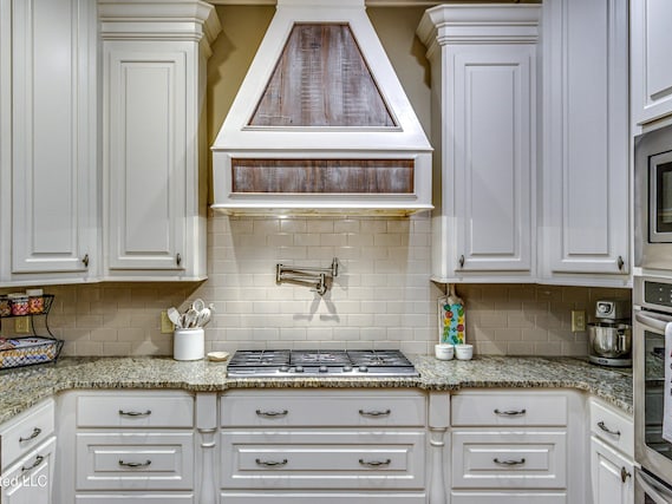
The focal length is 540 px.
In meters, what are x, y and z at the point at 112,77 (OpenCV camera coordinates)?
(-1.05, -0.82, 2.50)

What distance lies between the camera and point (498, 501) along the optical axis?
233cm

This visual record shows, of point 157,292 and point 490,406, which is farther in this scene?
point 157,292

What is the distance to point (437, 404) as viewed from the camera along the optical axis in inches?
91.1

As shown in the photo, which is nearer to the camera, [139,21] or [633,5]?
[633,5]

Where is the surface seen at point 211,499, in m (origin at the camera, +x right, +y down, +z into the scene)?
(-0.53, 1.06, 2.27)

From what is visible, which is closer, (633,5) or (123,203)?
(633,5)

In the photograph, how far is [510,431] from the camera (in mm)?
2340

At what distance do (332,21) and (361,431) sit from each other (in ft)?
6.10

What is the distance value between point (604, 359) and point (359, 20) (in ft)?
6.50

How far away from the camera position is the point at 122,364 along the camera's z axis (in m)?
2.60

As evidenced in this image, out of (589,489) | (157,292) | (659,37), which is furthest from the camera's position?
(157,292)

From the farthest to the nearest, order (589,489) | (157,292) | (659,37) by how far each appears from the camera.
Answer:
(157,292) > (589,489) > (659,37)

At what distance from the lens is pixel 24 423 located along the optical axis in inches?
76.1

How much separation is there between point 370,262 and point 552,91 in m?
1.20

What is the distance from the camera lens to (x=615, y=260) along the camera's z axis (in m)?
2.30

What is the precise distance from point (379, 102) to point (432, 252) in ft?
2.78

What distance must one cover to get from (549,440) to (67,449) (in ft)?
6.76

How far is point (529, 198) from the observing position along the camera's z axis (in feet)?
8.42

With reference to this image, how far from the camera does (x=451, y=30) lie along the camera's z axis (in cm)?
257

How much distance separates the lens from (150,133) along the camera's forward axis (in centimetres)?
251

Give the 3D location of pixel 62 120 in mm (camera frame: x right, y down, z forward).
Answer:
(-1190, -569, 2296)

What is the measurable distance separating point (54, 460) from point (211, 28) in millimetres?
2121
